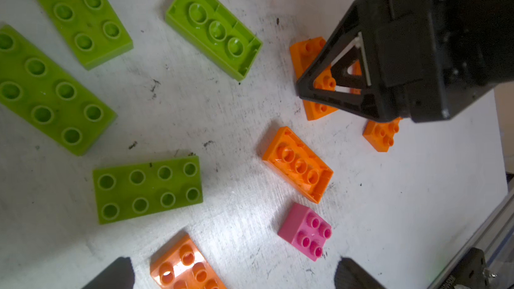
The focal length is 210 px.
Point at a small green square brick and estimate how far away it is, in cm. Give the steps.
Pixel: (145, 189)
Endpoints: (145, 163), (152, 213)
Size in the image = √((152 − 145)² + (213 − 163)²) = 50 px
Actual size ≈ 3.0 cm
Depth = focal length × actual size / size in the image = 210 × 3.0 / 50 = 12.6 cm
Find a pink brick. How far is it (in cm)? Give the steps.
Pixel: (305, 230)
Endpoints: (295, 246), (318, 215)
Size in the image = √((318 − 295)² + (246 − 215)²) = 39 px
Actual size ≈ 3.0 cm
Depth = focal length × actual size / size in the image = 210 × 3.0 / 39 = 16.2 cm
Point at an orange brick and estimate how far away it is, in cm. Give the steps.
Pixel: (288, 156)
Endpoints: (286, 180), (312, 150)
Size in the image = √((312 − 286)² + (180 − 150)²) = 40 px
Actual size ≈ 3.3 cm
Depth = focal length × actual size / size in the image = 210 × 3.3 / 40 = 17.3 cm
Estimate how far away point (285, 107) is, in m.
0.181
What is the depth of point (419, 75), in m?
0.106
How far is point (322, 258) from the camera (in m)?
0.200
